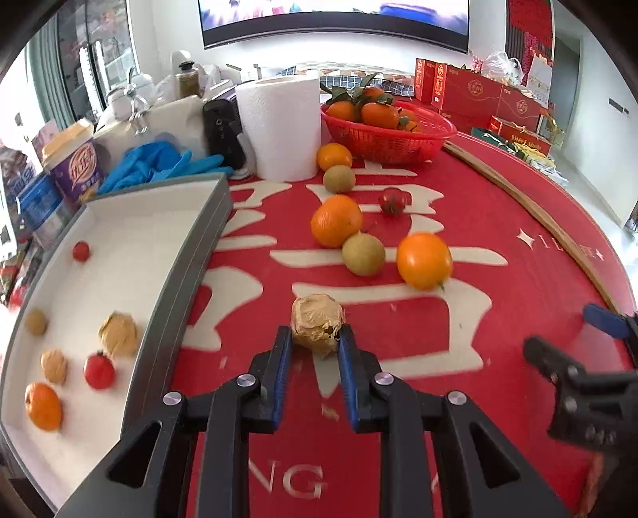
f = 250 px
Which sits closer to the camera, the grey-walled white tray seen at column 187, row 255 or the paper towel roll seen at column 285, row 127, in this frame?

The grey-walled white tray, I think.

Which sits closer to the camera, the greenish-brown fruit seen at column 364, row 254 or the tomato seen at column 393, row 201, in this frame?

The greenish-brown fruit, I think.

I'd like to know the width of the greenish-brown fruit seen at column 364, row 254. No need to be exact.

About 3 centimetres, judging by the image.

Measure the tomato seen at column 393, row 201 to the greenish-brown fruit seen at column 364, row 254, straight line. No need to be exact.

That's roughly 6 centimetres.

